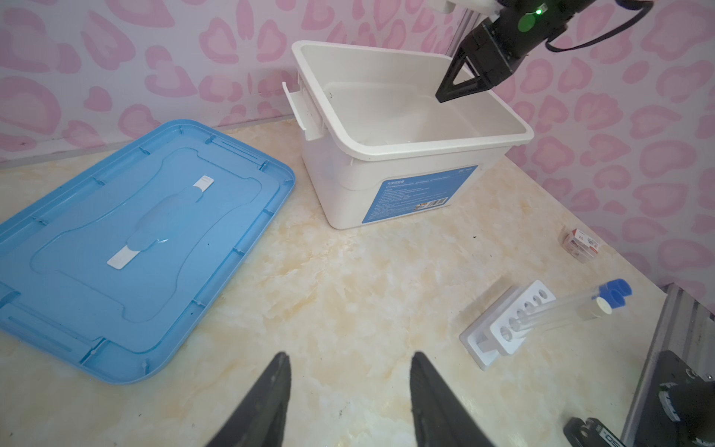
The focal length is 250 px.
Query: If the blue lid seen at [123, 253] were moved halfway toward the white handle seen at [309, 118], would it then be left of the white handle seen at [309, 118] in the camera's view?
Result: Yes.
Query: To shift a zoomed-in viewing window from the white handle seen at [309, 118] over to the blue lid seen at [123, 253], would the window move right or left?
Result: Left.
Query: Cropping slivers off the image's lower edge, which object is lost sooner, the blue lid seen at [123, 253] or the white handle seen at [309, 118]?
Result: The blue lid.
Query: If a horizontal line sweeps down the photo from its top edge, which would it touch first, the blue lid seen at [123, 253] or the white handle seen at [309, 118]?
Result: The white handle.
